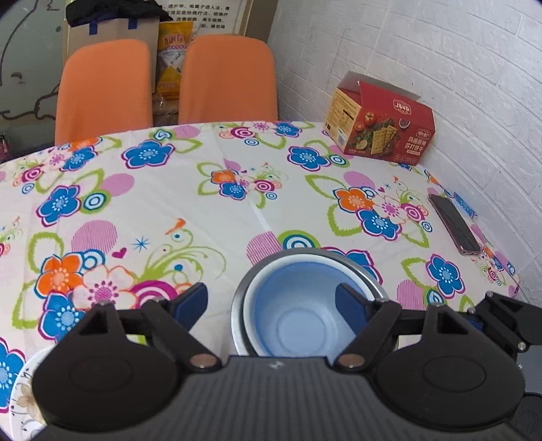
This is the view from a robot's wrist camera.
nearest to cam (pixel column 252, row 216|pixel column 312, row 181) = pixel column 252, row 216
pixel column 367, row 26 depth (millimeters) = 579
Euclidean distance pixel column 367, row 26 to pixel column 312, row 181 (millimeters) = 625
distant one of pixel column 267, row 83, pixel column 274, row 49 = pixel column 274, row 49
pixel column 140, row 108 or pixel column 360, row 187 farther away = pixel column 140, row 108
direct distance pixel column 267, row 83–pixel column 140, row 108 (millimeters) = 475
point-to-point distance pixel column 252, row 216–pixel column 274, row 49 (millimeters) = 1173
